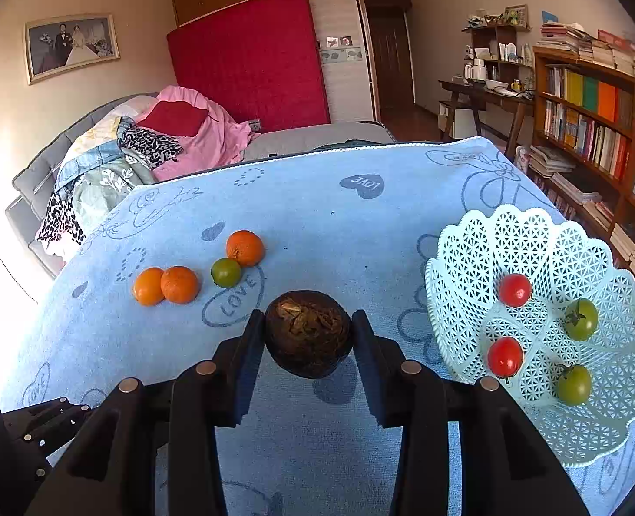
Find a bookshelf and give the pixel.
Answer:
(592, 118)

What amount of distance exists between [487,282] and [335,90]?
3283 millimetres

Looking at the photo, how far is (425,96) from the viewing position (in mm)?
3751

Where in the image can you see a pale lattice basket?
(570, 440)

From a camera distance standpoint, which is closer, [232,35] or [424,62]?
[232,35]

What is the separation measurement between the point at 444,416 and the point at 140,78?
320.7 centimetres

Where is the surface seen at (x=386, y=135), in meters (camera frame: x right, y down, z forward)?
(0.484, -0.841, 1.672)

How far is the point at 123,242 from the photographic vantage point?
34.8 cm

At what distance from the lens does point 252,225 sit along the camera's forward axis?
1.079 feet

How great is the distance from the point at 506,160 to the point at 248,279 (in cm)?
47.9

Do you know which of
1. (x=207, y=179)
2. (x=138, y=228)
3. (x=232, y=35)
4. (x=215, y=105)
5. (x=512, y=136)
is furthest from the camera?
(x=232, y=35)

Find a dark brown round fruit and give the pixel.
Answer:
(307,335)

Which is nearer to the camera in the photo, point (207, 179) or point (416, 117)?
point (207, 179)

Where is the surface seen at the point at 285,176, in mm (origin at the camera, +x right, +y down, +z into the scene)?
(-53, -137, 430)

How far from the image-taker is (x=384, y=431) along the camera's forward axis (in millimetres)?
142

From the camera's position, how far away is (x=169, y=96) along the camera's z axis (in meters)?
1.597

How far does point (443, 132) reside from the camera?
8.277 ft

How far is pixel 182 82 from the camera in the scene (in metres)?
2.492

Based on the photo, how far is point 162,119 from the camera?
1.386 m

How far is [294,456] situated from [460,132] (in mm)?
2952
